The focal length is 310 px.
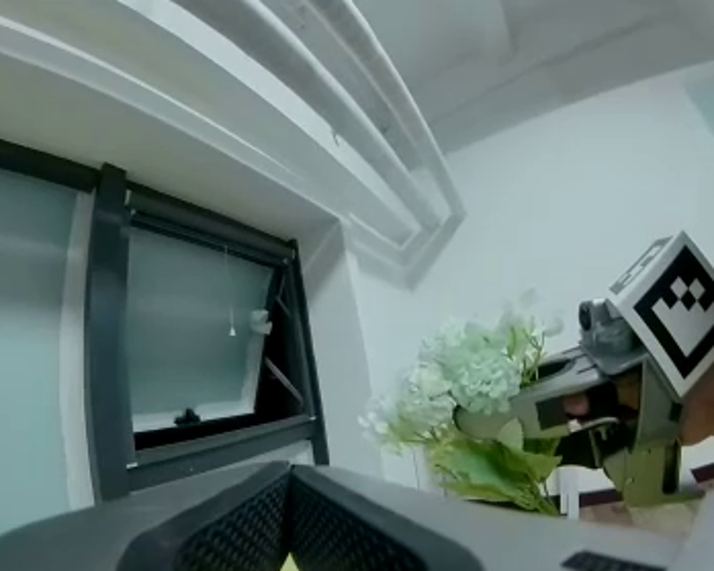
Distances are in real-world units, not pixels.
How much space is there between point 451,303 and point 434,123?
4.675ft

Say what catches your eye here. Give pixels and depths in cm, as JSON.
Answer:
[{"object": "flowers", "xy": [465, 381], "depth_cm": 19.9}]

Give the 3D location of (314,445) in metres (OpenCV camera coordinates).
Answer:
(-0.169, 0.700, 1.234)

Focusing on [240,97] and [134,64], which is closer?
[134,64]

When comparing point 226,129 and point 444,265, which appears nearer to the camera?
point 226,129

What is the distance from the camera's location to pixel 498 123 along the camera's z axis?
6.970ft

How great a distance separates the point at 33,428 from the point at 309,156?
1.336 meters

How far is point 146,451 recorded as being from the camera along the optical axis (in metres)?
0.613

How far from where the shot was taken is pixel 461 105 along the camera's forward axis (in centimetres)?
229.5

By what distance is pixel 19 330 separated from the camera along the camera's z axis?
46.4 cm

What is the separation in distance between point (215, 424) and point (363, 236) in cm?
123.2

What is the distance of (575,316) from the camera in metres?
1.678

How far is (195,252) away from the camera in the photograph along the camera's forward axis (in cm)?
111.2

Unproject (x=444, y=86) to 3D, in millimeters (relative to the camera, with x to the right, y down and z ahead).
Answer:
(768, -1624, 2385)

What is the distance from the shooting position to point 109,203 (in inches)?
27.05

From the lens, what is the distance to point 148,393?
89.9 cm

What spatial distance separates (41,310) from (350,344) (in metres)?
1.072
